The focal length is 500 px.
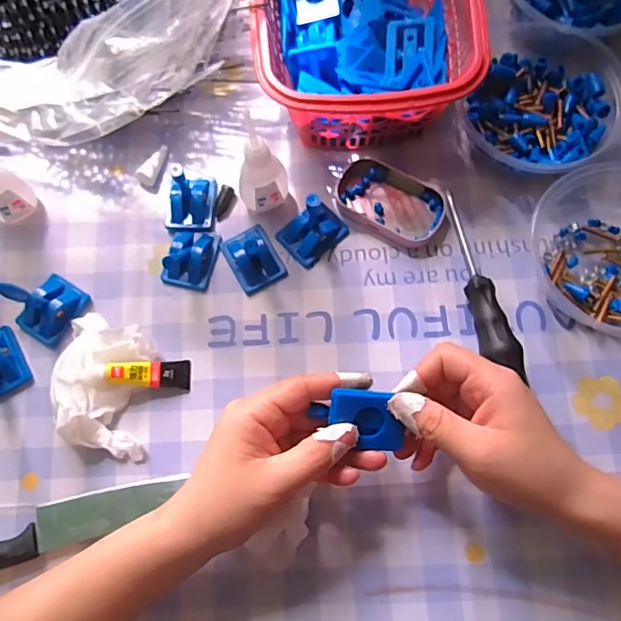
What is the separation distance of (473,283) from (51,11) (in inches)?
12.87

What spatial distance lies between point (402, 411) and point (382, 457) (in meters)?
0.032

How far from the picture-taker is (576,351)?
0.340m

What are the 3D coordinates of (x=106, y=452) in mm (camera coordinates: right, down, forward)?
(-134, 93, 323)

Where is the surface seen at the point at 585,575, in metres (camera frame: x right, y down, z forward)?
(0.166, 0.160, 0.292)

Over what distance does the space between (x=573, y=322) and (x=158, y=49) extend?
0.309 meters

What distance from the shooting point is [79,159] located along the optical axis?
1.305ft

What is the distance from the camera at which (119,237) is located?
14.82 inches

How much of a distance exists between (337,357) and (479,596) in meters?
0.172

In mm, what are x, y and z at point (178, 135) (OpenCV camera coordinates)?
(-103, -137, 400)

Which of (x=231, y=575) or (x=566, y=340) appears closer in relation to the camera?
(x=231, y=575)

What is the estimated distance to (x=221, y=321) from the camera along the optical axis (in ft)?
1.166

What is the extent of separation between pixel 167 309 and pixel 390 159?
0.654 feet

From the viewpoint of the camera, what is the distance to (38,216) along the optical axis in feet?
1.269

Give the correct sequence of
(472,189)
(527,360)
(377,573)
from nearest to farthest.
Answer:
1. (377,573)
2. (527,360)
3. (472,189)

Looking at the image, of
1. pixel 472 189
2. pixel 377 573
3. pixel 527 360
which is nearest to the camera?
pixel 377 573

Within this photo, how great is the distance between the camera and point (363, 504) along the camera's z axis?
1.030ft

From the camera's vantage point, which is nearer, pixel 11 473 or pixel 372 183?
pixel 11 473

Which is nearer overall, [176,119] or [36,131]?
[36,131]

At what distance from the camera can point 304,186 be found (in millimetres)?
385

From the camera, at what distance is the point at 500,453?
0.249 meters

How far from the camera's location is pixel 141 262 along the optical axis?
371 millimetres

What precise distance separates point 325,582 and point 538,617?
0.129 meters
